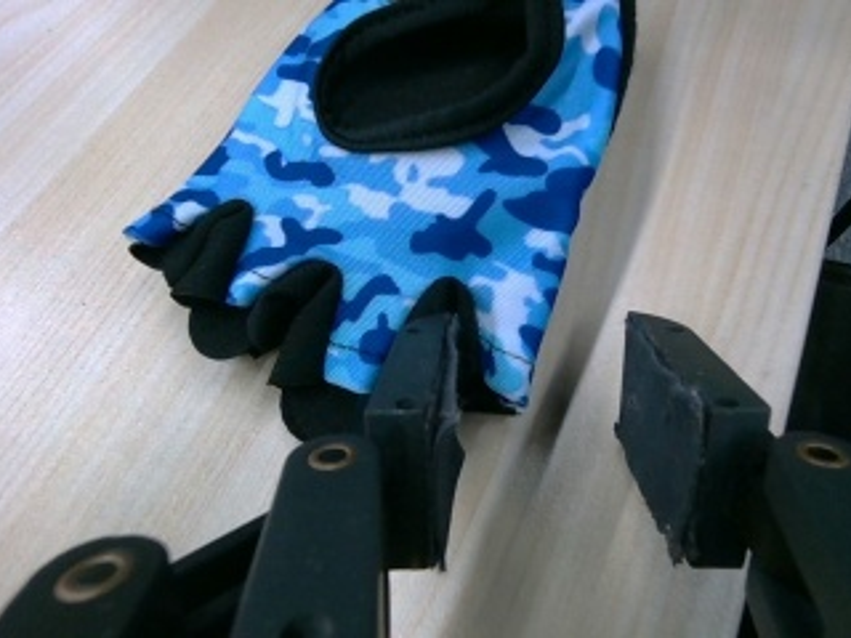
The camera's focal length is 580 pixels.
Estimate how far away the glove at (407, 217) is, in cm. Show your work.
True size ≈ 9.3 cm
Opposite edges: (139, 217), (575, 217)
Size in pixels = 575 - 139 = 436 px
Distance from the camera = focal length · true size / size in pixels = 580 · 9.3 / 436 = 12.4 cm
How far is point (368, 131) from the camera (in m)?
0.124
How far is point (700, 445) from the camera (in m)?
0.072
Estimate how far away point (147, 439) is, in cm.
12.1
